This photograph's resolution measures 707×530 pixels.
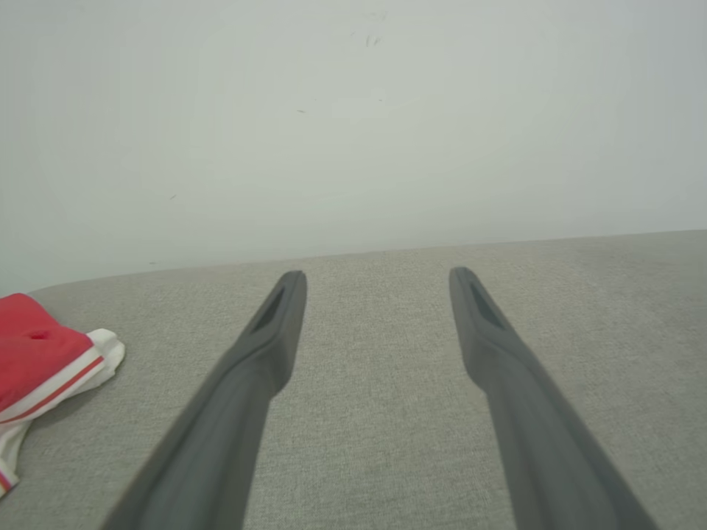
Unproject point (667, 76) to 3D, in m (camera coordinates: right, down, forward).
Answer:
(0.528, -0.320, 0.529)

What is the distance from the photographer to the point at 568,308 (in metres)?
0.323

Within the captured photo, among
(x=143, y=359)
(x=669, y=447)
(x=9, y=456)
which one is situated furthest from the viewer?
(x=143, y=359)

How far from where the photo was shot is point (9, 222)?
58.3 centimetres

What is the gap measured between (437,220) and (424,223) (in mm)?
23

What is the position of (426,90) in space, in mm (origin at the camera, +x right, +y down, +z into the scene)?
(107, -260, 521)

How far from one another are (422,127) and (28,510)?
0.561m

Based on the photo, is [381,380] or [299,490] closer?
[299,490]

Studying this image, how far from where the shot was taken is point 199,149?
0.544 metres

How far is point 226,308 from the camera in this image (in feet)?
1.199

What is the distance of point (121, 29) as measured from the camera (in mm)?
468

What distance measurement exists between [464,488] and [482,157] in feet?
1.653

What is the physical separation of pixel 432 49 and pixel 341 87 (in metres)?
0.142

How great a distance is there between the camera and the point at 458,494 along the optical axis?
0.195 m

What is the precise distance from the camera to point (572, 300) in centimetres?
33.3

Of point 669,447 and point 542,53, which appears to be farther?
point 542,53

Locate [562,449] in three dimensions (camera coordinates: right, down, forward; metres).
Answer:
(0.033, 0.029, 0.053)

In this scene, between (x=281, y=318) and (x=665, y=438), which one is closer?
(x=281, y=318)

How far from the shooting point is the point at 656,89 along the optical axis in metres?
0.537

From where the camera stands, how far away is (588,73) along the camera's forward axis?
20.45 inches

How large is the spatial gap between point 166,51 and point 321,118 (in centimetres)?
21.3

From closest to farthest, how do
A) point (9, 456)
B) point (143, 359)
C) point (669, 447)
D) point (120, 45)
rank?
point (669, 447)
point (9, 456)
point (143, 359)
point (120, 45)

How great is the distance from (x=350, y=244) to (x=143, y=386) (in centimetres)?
39.8
